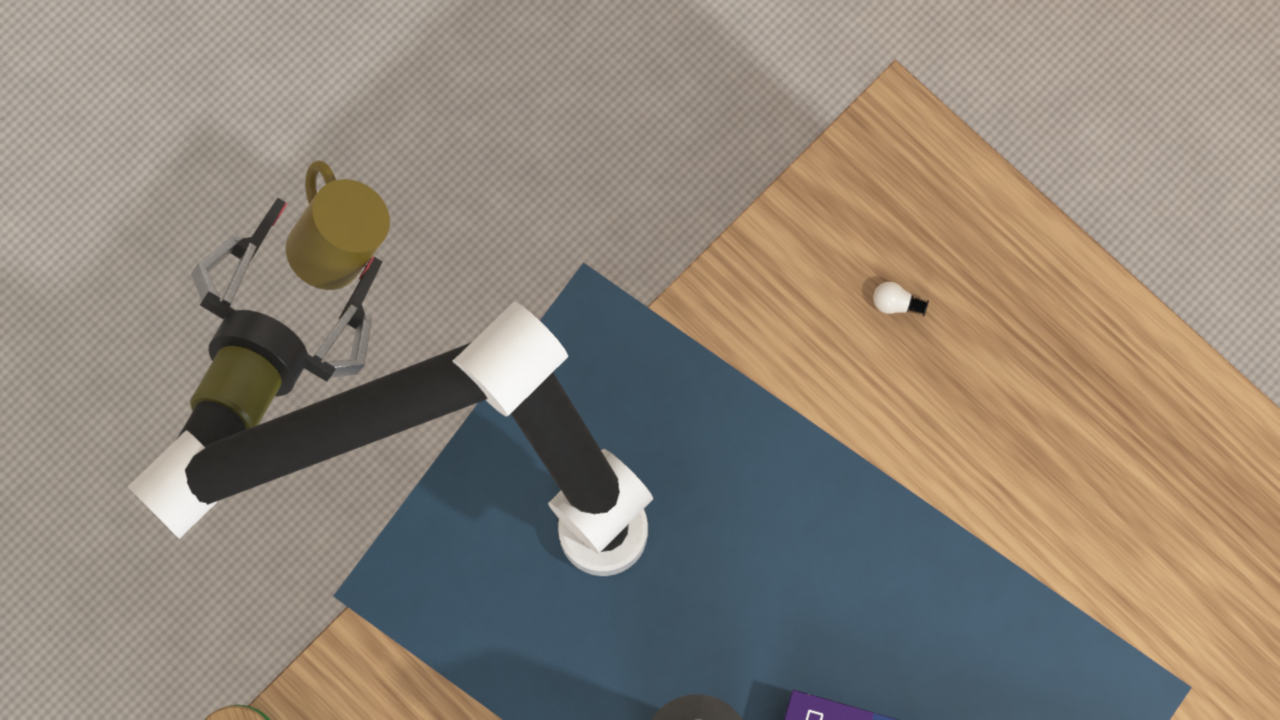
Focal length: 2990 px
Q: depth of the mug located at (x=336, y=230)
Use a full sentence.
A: The camera is separated from the mug located at (x=336, y=230) by 2.55 m.
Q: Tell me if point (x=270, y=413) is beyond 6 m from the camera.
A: no
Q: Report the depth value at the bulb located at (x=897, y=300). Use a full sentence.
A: From where the picture was taken, the bulb located at (x=897, y=300) is about 2.72 m away.
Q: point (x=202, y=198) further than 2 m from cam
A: yes
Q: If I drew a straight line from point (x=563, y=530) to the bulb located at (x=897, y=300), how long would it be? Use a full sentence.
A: The real-world distance between point (x=563, y=530) and the bulb located at (x=897, y=300) is approximately 0.37 m.
